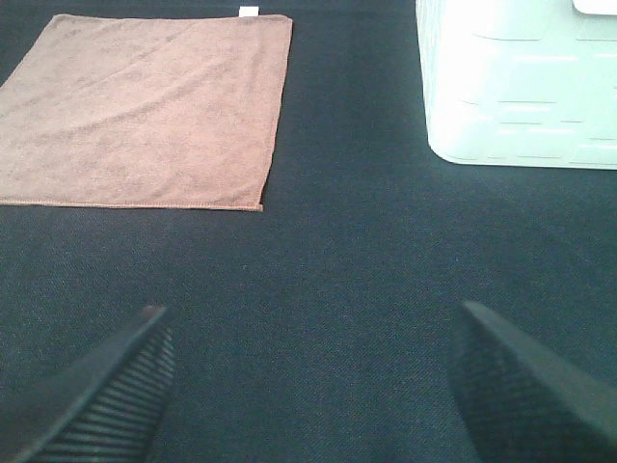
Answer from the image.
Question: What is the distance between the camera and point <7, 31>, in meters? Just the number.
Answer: 0.627

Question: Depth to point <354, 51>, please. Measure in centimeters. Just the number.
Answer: 58.5

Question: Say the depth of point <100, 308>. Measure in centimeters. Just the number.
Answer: 38.3

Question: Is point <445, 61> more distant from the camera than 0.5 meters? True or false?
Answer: False

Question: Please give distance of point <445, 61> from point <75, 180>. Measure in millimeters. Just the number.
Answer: 356

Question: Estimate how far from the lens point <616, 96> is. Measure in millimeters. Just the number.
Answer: 383

